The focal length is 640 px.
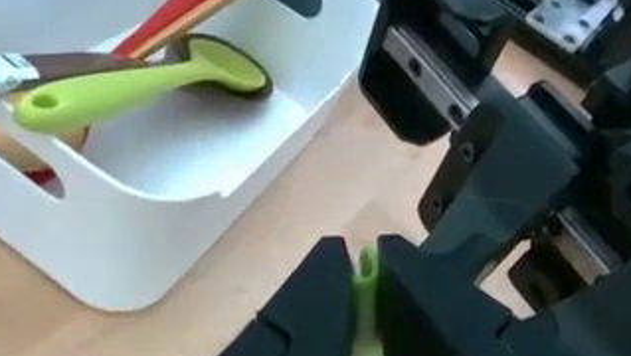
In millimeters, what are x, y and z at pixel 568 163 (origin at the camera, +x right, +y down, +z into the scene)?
(57, -3, 146)

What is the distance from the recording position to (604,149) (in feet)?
0.527

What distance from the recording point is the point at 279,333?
0.072 metres

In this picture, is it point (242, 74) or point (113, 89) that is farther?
point (242, 74)

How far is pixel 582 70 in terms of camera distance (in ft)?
1.751

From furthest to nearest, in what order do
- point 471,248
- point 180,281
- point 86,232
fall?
point 180,281, point 86,232, point 471,248

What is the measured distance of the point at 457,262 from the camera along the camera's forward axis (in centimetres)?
14.3

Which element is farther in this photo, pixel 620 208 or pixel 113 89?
pixel 113 89

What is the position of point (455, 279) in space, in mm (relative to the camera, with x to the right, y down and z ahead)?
(19, 14, 88)

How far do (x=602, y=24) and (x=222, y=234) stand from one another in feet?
1.420

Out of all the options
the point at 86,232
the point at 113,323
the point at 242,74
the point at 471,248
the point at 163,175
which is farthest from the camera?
the point at 242,74

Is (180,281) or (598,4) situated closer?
(180,281)

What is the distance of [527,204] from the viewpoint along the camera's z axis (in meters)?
0.148

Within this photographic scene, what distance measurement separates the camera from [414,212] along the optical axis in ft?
1.165

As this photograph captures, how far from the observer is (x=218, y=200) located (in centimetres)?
22.2

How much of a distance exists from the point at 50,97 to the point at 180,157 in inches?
4.81

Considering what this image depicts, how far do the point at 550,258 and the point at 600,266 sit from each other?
0.016 m

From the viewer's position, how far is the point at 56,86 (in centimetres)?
19.3

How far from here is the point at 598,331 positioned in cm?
13.6

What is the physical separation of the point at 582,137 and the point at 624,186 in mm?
15

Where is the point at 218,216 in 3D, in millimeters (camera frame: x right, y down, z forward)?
(-38, 15, 248)

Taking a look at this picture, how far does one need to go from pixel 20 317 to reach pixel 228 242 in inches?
3.67

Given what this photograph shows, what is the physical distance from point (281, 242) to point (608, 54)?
369 millimetres
